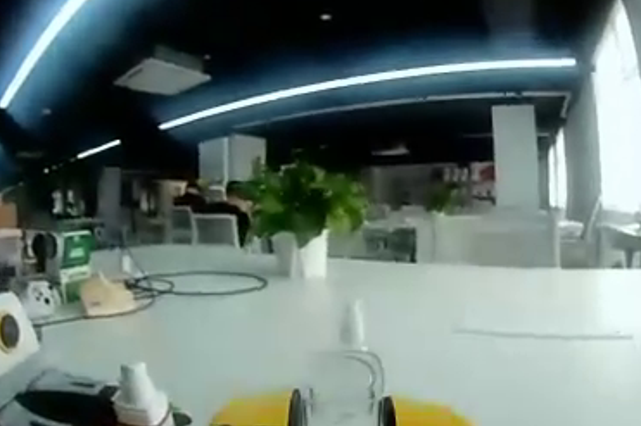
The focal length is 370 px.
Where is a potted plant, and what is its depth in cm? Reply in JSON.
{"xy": [303, 200], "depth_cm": 92.0}
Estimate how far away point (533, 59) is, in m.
3.335
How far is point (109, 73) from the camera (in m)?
3.250
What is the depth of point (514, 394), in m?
0.330
